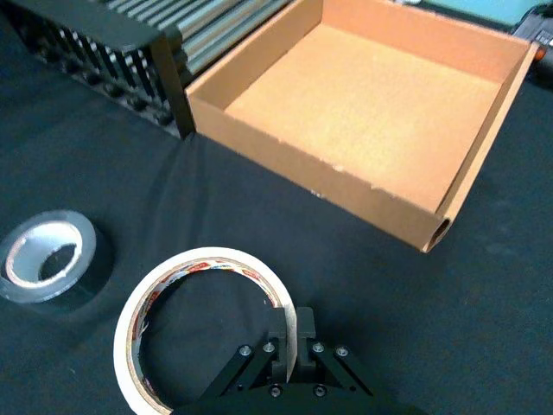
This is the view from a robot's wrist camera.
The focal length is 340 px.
Query: What's the range from the camera to the spot at pixel (419, 16)?
(1) 10.1 cm
(2) 14.6 cm
(3) 30.3 cm
(4) 21.0 cm
Result: 3
Query: How much more remote from the camera is the spot at pixel (188, 136) than the spot at pixel (217, 296)?
(1) 7.4 cm
(2) 3.7 cm
(3) 10.3 cm
(4) 5.3 cm
Result: 1
Query: What depth does the camera see the spot at pixel (524, 320) at?
(1) 39.1 cm
(2) 19.0 cm
Result: 2
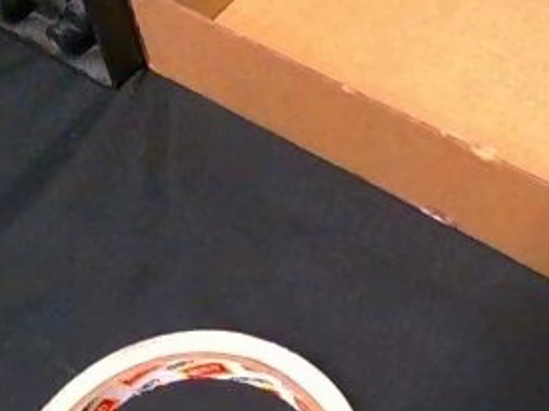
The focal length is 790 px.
Query: What's the range from the camera to the spot at pixel (174, 310)?
(1) 40.4 cm
(2) 22.3 cm
Result: 2
Query: What depth does the camera see the spot at pixel (14, 234) at?
(1) 12.2 cm
(2) 3.0 cm
(3) 24.6 cm
(4) 6.1 cm
Result: 3
